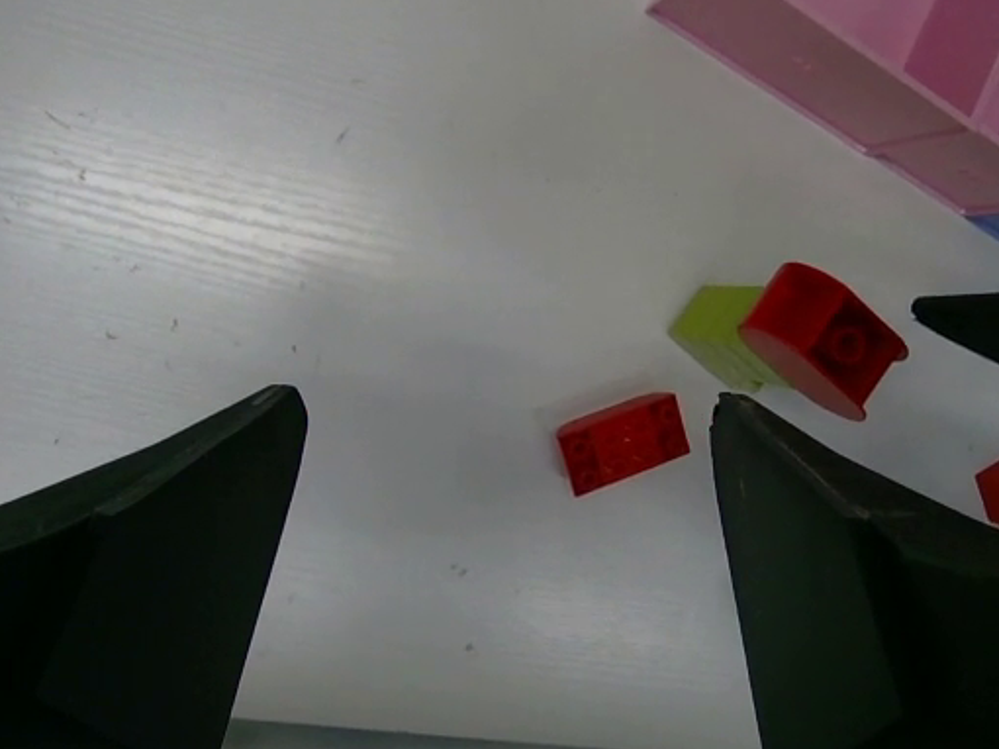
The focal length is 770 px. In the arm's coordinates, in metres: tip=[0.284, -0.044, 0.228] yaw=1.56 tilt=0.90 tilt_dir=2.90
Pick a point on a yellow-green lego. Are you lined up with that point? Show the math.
Yellow-green lego: pixel (706, 328)
Where the gripper would land, going straight down: (387, 349)
Error right in the image ≈ 0.142 m
Error up in the image ≈ 0.012 m
Image right, in the arm's axes = (cos(yaw), sin(yaw)) = (cos(1.56), sin(1.56)) = (0.011, 1.000)
Image up, in the arm's axes = (-sin(yaw), cos(yaw)) = (-1.000, 0.011)
Move = error right · image right + error up · image up = 0.142 · (0.011, 1.000) + 0.012 · (-1.000, 0.011) = (-0.010, 0.142) m
Target = tip + move = (0.284, -0.044) + (-0.010, 0.142) = (0.274, 0.098) m
Length of the move = √((-0.010)² + 0.142²) = 0.142 m
Lined up (within 0.02 m)? 0.142 ≥ 0.02, so no
